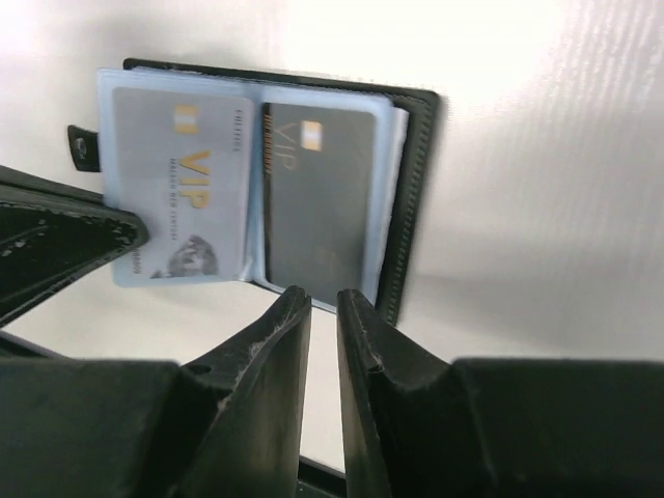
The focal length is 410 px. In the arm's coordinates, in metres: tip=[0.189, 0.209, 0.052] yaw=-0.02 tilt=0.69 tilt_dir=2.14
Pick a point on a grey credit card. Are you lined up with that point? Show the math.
Grey credit card: pixel (181, 197)
Going straight down, the gripper lands at: (358, 273)
Error right in the image: about -0.073 m
Error up in the image: about 0.032 m
Image right, in the arm's axes = (cos(yaw), sin(yaw)) = (cos(-0.02), sin(-0.02)) = (1.000, -0.020)
Image up, in the arm's axes = (-sin(yaw), cos(yaw)) = (0.020, 1.000)
Move = error right * image right + error up * image up = -0.073 * (1.000, -0.020) + 0.032 * (0.020, 1.000) = (-0.072, 0.033) m
Goal = tip + move = (0.189, 0.209) + (-0.072, 0.033) = (0.117, 0.242) m
Distance to move = sqrt((-0.072)^2 + 0.033^2) = 0.079 m
Lined up (within 0.02 m)? 0.079 >= 0.02, so no
